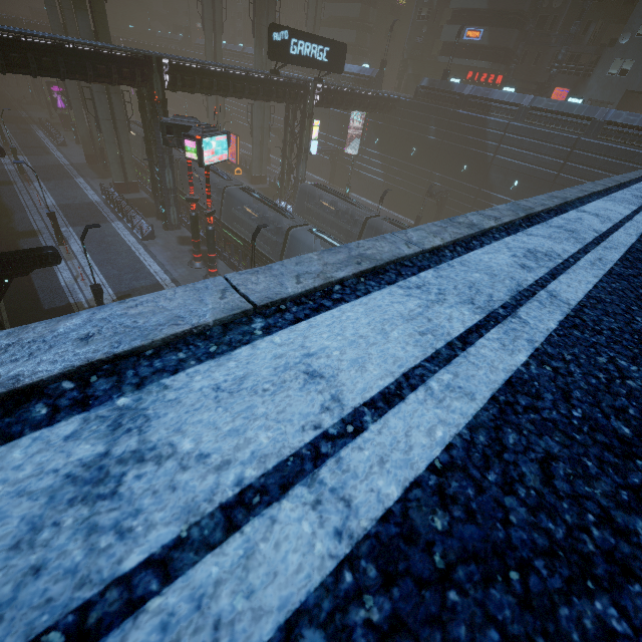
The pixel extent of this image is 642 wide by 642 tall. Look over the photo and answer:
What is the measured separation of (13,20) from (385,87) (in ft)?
198

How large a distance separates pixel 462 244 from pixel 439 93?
40.8 meters

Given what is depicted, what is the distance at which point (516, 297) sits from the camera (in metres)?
1.77

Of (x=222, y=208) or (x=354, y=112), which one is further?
(x=354, y=112)

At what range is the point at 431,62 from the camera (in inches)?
1747

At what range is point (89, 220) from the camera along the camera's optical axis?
89.4 ft

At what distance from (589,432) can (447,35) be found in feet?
178

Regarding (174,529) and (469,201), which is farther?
(469,201)

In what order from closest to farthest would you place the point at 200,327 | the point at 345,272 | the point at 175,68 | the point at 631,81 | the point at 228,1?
1. the point at 200,327
2. the point at 345,272
3. the point at 175,68
4. the point at 631,81
5. the point at 228,1

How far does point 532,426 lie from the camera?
3.48 ft

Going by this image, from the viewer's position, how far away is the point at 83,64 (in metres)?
18.8

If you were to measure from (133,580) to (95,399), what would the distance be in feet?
1.66

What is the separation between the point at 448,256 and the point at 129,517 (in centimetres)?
212

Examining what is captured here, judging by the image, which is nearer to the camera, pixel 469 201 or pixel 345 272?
pixel 345 272

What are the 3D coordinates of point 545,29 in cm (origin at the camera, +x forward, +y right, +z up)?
(3506, 2449, 3183)

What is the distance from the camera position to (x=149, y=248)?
2517 centimetres

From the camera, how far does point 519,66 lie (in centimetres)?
3769

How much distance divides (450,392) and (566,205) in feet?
13.8

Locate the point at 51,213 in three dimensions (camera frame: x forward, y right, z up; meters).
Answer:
(22.06, -18.51, 7.41)

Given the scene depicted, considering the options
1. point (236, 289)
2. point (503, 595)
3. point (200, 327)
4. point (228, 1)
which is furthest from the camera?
point (228, 1)

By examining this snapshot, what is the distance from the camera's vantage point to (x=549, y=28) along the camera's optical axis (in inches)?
1375

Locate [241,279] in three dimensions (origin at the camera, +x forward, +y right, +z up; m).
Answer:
(1.44, -0.36, 0.19)

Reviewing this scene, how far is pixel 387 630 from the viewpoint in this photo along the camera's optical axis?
610 millimetres
